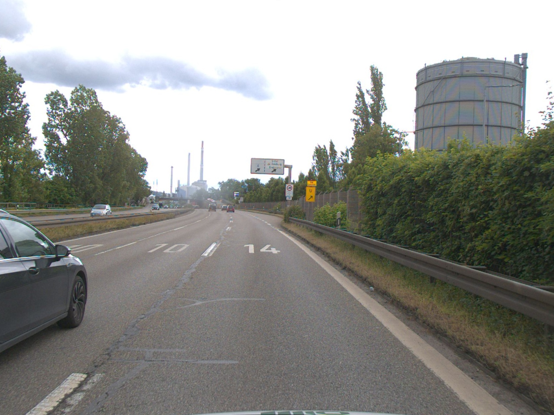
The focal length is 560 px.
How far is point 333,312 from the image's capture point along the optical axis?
26.9ft

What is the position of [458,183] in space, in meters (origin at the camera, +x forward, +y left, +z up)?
(9.81, -3.18, 0.41)

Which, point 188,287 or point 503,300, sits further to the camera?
point 188,287

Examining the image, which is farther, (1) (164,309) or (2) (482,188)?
(2) (482,188)

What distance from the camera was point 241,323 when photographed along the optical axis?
24.1 ft

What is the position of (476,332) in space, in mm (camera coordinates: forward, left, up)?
(6233, -2223, -1322)

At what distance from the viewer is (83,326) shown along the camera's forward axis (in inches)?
278

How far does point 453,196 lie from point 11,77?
6460 centimetres

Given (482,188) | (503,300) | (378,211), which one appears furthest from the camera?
(378,211)

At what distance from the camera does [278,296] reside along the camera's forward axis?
31.0ft

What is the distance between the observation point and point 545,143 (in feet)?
25.3

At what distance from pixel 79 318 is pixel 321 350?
353 cm

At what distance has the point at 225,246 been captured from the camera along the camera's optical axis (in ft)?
67.4

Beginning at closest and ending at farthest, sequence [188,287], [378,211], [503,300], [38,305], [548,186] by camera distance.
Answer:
1. [38,305]
2. [503,300]
3. [548,186]
4. [188,287]
5. [378,211]

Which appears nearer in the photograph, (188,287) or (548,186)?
(548,186)

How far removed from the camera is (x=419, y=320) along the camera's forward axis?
7466 mm

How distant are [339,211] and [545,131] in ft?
54.1

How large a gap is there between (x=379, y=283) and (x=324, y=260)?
531 cm

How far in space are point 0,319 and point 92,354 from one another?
119 cm

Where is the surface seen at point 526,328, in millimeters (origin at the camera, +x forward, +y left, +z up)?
(6373, -2837, -1314)

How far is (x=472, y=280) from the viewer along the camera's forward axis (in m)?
7.26

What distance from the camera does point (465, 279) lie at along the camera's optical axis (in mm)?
7479

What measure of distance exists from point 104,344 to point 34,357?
739 millimetres
